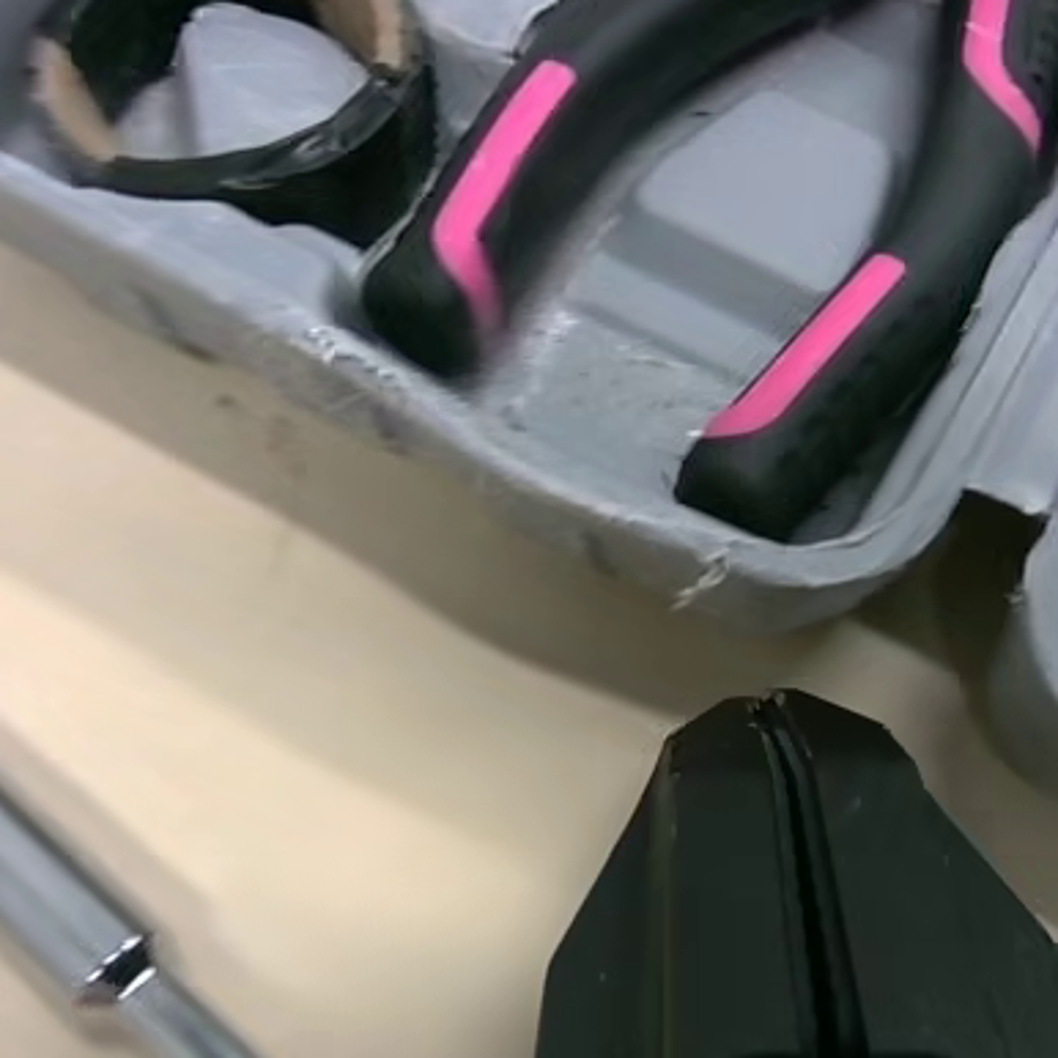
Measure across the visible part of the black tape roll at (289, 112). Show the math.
True span ≈ 3.8 cm
Endpoints: (39, 112), (434, 112)
Span in the image = 434 - 39 = 395 px
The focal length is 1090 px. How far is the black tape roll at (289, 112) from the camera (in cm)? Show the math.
Distance = focal length · true span / span in the image = 1090 · 3.8 / 395 = 10.5 cm
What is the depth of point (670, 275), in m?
0.113
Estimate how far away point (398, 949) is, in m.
0.097
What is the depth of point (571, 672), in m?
0.107
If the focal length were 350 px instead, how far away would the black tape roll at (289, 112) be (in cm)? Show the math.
Distance = focal length · true span / span in the image = 350 · 3.8 / 395 = 3.4 cm
